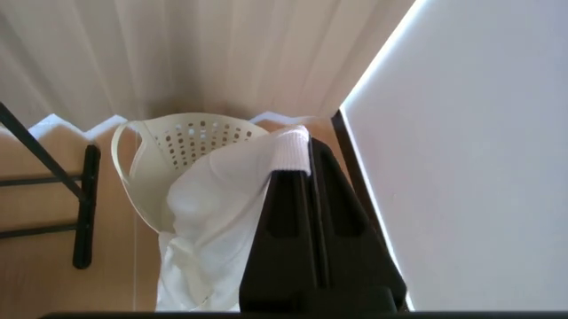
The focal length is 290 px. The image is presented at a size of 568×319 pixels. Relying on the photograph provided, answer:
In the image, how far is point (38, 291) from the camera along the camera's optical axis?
80.5 cm

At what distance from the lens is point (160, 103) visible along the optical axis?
104.6 centimetres

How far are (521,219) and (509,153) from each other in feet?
0.477

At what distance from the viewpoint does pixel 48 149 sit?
988mm

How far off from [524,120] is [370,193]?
0.590 m

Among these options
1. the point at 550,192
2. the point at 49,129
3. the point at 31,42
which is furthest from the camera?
the point at 49,129

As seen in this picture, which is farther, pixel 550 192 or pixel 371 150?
pixel 371 150

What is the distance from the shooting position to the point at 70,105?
920mm

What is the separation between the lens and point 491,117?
0.671 metres

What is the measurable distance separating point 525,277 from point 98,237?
1142 mm

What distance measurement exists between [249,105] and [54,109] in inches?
26.88

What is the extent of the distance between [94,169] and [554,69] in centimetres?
126.2

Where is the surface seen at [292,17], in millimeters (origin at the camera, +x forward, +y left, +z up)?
(819, -32, 409)

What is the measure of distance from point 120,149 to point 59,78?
0.302 m

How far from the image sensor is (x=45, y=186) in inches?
36.71

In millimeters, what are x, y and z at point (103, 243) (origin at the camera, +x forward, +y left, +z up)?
(899, 558, -260)

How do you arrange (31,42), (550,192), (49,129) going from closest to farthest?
(550,192) → (31,42) → (49,129)

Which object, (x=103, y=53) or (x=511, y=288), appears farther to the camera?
(x=103, y=53)

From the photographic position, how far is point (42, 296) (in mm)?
801

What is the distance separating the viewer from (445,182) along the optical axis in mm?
802

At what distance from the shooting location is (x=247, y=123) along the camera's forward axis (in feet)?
2.789

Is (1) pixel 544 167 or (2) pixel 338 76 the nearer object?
(1) pixel 544 167

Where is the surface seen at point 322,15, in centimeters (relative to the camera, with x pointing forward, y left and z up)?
(82.9, -11.9, 42.0)
